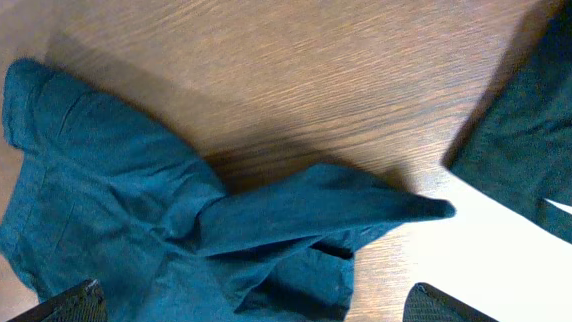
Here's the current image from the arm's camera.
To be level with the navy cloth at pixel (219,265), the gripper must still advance 15.7 cm.
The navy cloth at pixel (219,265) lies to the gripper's left.
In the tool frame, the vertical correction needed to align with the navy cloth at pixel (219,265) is 11.8 cm down.
